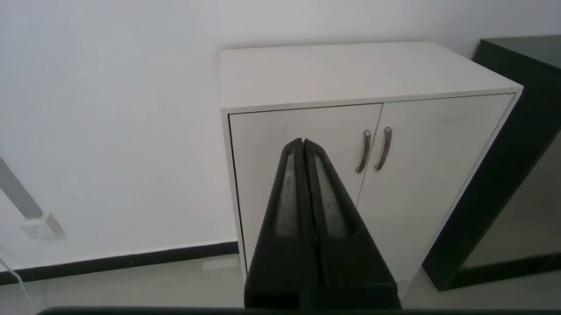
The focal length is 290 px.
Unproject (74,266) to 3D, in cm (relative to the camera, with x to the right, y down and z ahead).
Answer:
(-72.4, 37.1, 99.6)

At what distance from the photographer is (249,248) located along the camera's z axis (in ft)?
2.030

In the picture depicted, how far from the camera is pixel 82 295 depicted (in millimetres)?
987

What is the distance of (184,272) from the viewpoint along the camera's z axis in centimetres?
104.8

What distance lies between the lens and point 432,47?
0.668m

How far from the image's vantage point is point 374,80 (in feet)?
1.632

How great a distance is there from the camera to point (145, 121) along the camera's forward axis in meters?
0.716

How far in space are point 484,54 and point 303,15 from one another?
484 millimetres

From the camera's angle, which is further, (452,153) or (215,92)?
(215,92)

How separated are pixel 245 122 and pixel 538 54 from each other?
692mm

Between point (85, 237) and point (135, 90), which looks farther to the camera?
point (85, 237)

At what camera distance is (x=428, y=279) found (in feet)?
3.501

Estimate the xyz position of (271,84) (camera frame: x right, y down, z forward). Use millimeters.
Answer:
(-14, -126, 466)

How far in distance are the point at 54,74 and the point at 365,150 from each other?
673 mm

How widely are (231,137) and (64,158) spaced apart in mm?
585

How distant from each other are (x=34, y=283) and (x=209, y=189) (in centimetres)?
75.1

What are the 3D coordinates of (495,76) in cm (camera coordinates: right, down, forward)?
(40.7, -16.1, 53.2)

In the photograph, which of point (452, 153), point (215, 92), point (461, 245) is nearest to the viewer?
point (452, 153)

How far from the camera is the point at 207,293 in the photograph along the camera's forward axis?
1.003 meters

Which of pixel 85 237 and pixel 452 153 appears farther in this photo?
pixel 85 237

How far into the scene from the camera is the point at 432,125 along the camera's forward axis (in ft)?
1.682

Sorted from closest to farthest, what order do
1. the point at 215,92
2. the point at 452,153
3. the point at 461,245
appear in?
1. the point at 452,153
2. the point at 215,92
3. the point at 461,245

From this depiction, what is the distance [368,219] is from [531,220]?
0.539 meters
